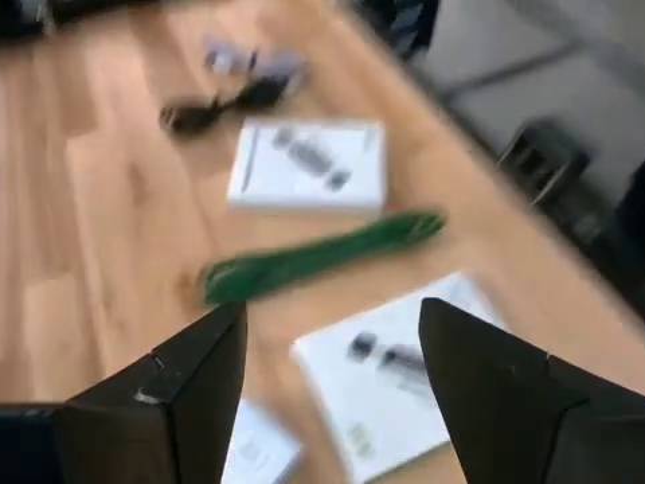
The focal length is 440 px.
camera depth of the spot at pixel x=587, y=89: 141.4 cm
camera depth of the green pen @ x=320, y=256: 29.9 cm
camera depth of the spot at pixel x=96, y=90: 41.5 cm
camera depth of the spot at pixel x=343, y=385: 24.2 cm
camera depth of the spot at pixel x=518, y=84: 143.0 cm
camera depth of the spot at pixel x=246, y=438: 21.6 cm
